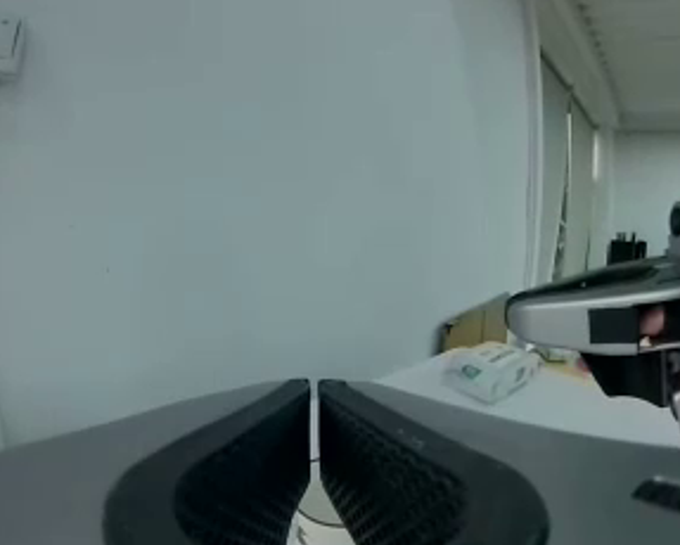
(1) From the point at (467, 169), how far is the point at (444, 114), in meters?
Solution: 0.214
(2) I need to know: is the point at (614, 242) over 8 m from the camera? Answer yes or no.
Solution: No
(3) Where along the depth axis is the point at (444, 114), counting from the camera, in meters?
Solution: 0.953
